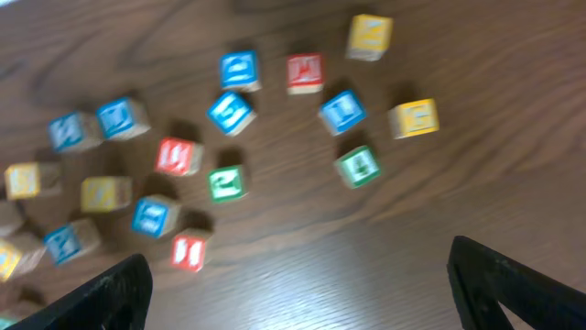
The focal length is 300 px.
Give an estimate of the distance between the surface at (414, 46) and the surface at (270, 62).
a: 21.0 centimeters
b: 14.7 centimeters
c: 7.2 centimeters
d: 10.3 centimeters
-> b
Which sits further from the lens, the surface at (90, 106) or the surface at (402, 115)?
a: the surface at (402, 115)
b: the surface at (90, 106)
-> b
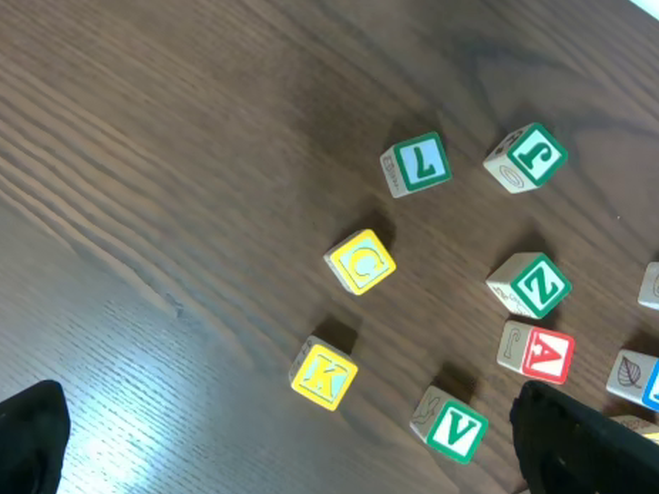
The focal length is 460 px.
Give an estimate of the distance between the surface at (517, 362) and the surface at (582, 231).
a: 10.7 centimeters
b: 59.6 centimeters
c: 19.0 centimeters
d: 33.6 centimeters
-> a
Which sits further from the lens, the surface at (582, 231) or the surface at (148, 452)?
a: the surface at (582, 231)
b: the surface at (148, 452)
-> a
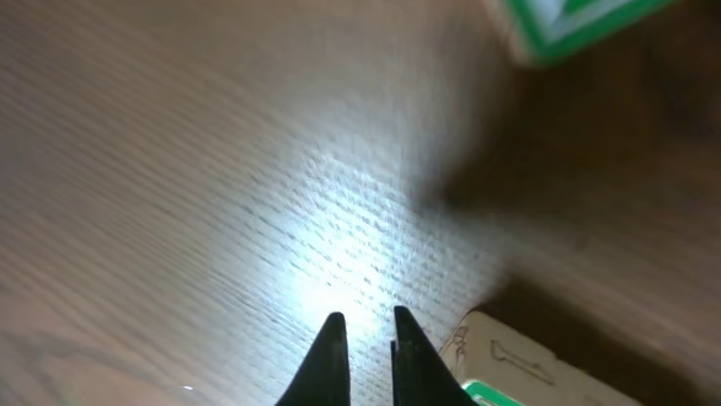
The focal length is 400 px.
Give an estimate of the distance between the surface at (687, 35) and the surface at (298, 20).
a: 6.0 centimeters
b: 24.2 centimeters
c: 9.6 centimeters
d: 15.2 centimeters
-> c
Which sits further from the lens, the surface at (212, 358) or the surface at (402, 169)?
a: the surface at (402, 169)
b: the surface at (212, 358)
-> b
